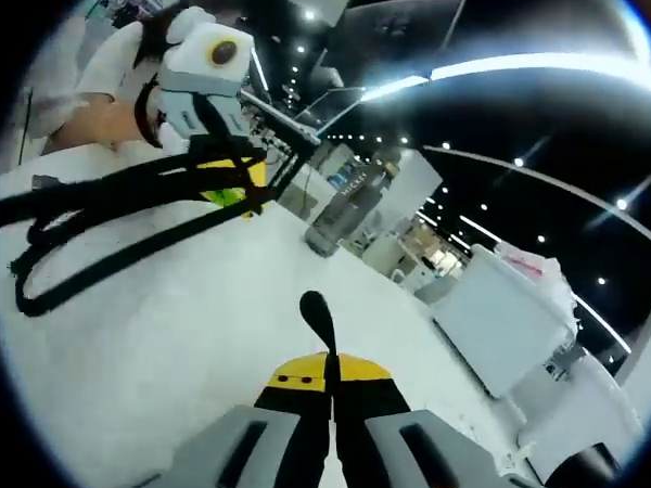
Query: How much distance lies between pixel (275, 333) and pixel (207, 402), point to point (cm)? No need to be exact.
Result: 9 centimeters
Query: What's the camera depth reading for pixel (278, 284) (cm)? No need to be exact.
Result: 25 centimeters
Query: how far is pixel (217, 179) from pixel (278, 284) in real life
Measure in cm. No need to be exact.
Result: 15 centimeters
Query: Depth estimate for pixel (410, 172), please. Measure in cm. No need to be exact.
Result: 459 centimeters
